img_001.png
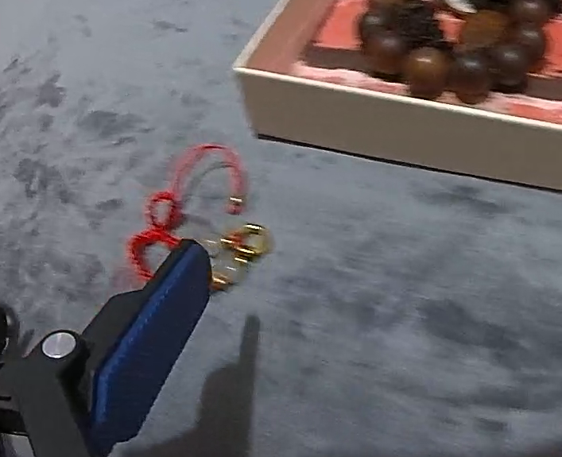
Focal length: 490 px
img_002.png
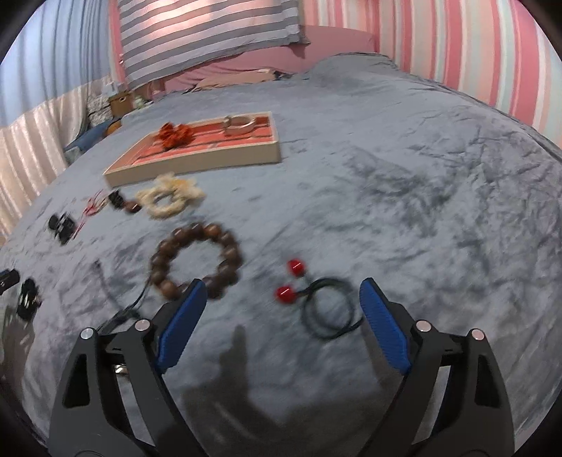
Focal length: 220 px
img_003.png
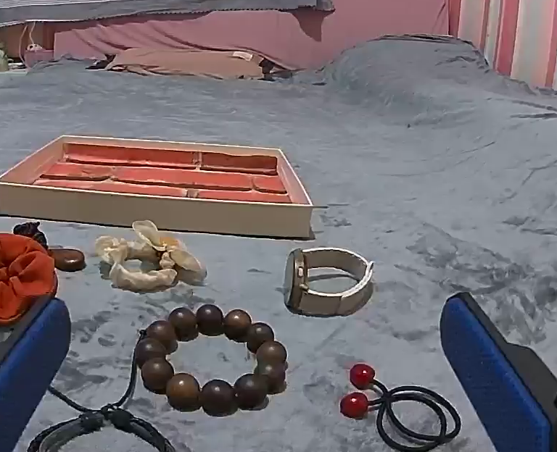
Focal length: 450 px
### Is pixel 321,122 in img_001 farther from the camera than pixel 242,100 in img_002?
no

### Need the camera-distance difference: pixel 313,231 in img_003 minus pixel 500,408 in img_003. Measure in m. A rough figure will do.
0.40 meters

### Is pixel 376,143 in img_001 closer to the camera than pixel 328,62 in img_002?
yes

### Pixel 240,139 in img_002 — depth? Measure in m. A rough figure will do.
0.43 meters

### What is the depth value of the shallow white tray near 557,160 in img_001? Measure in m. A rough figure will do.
0.15 meters

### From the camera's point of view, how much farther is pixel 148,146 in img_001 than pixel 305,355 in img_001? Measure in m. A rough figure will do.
0.06 meters

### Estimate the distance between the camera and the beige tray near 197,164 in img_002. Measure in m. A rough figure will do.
0.32 meters

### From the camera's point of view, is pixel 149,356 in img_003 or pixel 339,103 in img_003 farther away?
pixel 339,103 in img_003

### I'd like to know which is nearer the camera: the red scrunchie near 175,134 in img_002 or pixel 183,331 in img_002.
pixel 183,331 in img_002

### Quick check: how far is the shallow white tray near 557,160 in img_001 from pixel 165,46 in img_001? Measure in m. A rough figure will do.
0.21 meters

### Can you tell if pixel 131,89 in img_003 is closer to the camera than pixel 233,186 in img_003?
no

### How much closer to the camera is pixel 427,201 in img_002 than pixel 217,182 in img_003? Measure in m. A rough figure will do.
0.34 meters

